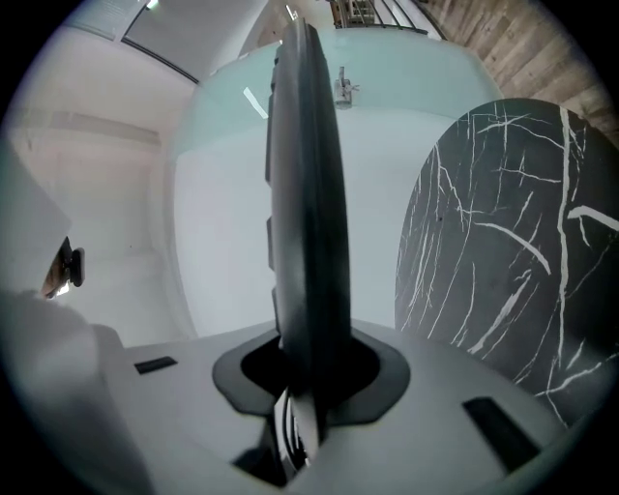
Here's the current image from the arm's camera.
camera to the surface at (187, 237) distance pls
Measure in centimeters. Digits only.
105.0

checking depth order, the surface at (189, 247) or the surface at (410, 307) nearer the camera?
surface at (410, 307)

Say how far the surface at (410, 307) is from the surface at (242, 319). Measure in centimeters. Digits only.
113.0

